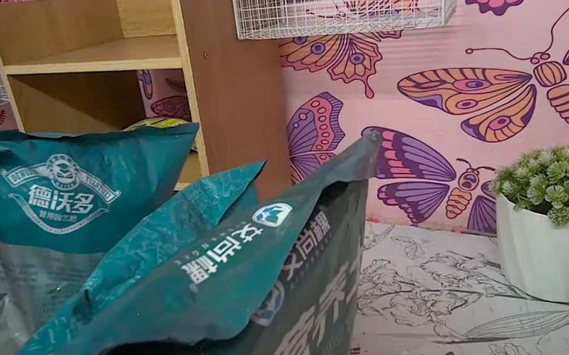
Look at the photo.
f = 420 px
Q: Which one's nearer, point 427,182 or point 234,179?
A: Point 234,179.
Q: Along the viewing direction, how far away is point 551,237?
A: 48.4 centimetres.
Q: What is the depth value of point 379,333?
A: 52.1 centimetres.
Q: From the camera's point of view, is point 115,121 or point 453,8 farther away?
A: Point 115,121.
